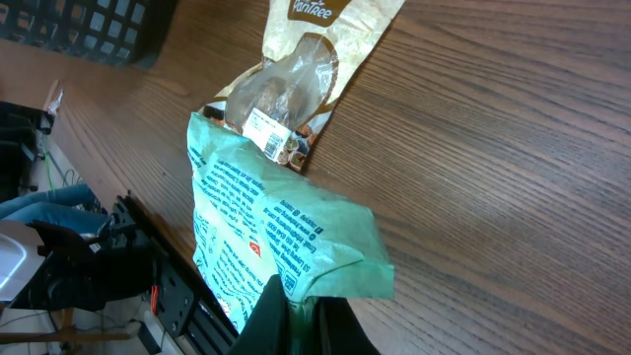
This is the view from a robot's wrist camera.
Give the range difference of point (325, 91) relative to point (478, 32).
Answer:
roughly 5.8 centimeters
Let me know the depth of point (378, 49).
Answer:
roughly 30.4 centimeters
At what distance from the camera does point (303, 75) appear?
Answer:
roughly 31.8 centimeters
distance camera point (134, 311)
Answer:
roughly 192.5 centimeters
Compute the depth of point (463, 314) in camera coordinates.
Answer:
roughly 24.3 centimeters
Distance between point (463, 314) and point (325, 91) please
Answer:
roughly 22.7 centimeters
